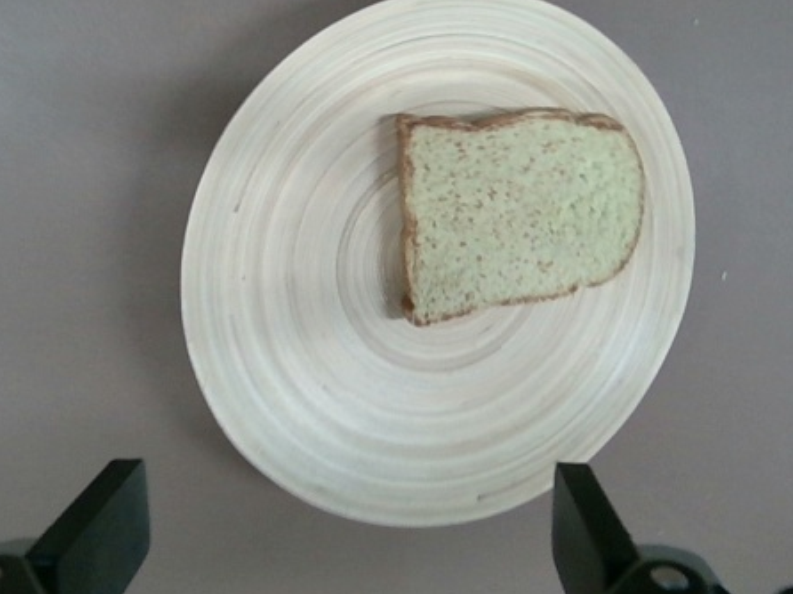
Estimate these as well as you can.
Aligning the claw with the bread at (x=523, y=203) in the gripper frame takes 8 cm to the right and 6 cm up.
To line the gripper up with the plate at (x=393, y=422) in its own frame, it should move 1 cm to the right and 7 cm down.
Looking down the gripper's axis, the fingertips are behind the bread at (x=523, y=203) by 23 cm.
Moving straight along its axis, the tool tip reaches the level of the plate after 25 cm.
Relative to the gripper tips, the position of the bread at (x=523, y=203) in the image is higher.
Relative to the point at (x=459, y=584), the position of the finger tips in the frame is higher.
